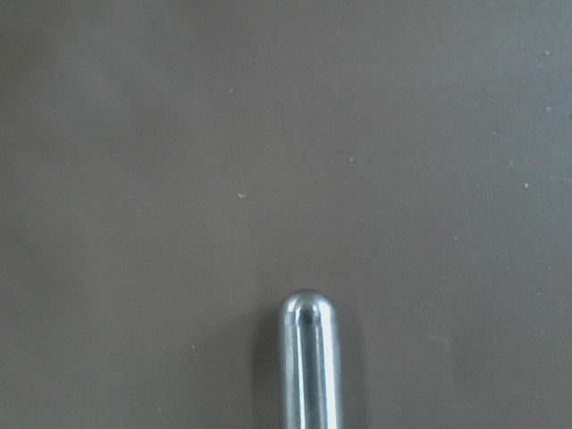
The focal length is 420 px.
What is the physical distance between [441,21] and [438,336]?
5.68 inches

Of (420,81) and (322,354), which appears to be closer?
(322,354)

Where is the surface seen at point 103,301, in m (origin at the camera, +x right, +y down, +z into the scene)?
(-0.079, 0.037, 0.180)

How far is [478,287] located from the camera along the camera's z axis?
0.591 ft

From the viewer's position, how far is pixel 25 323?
7.04 inches

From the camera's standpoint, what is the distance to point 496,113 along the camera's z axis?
19.0 centimetres

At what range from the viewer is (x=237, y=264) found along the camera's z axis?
182 mm

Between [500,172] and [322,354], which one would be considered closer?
[322,354]

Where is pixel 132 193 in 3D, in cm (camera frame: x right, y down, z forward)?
(-6.9, -1.0, 18.6)

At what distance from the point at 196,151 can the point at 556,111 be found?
16.5 centimetres

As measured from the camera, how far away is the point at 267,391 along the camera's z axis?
17.5 centimetres

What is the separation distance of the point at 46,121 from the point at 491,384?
0.747 feet

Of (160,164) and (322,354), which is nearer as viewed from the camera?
(322,354)

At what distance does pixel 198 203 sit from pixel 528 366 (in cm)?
15.8

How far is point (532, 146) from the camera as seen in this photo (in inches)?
7.39

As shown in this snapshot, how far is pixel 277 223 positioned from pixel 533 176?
0.116m

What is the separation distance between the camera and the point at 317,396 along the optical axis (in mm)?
160

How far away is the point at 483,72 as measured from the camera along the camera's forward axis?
0.630ft

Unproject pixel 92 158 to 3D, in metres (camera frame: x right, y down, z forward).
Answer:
(-0.088, -0.026, 0.188)

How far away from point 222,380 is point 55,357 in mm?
72

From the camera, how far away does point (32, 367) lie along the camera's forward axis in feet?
0.579
